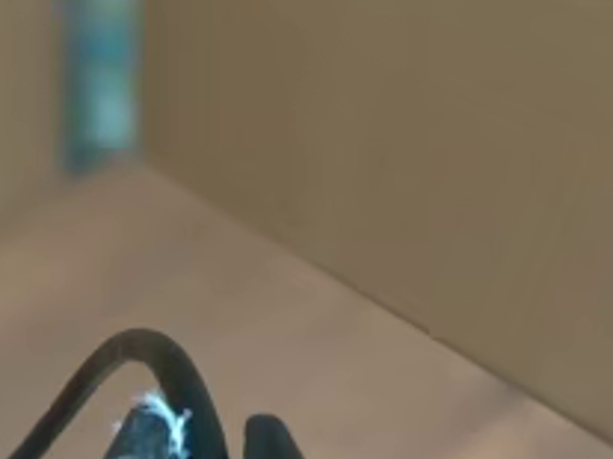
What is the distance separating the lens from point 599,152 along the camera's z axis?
0.59m

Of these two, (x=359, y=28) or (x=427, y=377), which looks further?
(x=427, y=377)

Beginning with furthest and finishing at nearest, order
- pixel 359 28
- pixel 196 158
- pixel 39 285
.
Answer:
1. pixel 196 158
2. pixel 39 285
3. pixel 359 28

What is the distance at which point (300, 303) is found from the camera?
2.444 feet

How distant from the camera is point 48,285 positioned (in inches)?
28.88

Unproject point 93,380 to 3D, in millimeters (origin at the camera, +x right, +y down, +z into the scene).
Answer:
(-146, 102, 662)

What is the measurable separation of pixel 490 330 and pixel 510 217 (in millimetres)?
100

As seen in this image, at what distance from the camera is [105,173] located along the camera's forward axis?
2.705 ft

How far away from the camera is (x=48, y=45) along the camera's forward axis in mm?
705

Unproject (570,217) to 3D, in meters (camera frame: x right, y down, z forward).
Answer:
(0.166, -0.009, 0.630)

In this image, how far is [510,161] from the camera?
0.63 meters

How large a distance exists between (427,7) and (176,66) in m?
0.25

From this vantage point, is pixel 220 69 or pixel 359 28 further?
pixel 220 69

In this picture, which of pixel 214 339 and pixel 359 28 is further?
pixel 214 339

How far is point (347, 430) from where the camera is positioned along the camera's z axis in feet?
2.20

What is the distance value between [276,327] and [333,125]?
15.4 cm

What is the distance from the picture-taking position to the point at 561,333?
2.269 ft

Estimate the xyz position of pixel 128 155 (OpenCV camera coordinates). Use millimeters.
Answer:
(-159, -66, 848)

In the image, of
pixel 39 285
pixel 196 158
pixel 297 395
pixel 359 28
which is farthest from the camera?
pixel 196 158

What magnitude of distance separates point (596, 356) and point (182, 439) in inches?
24.92

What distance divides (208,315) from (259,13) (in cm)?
22.7

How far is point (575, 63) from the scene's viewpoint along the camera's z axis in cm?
56.5

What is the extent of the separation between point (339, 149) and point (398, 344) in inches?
5.86
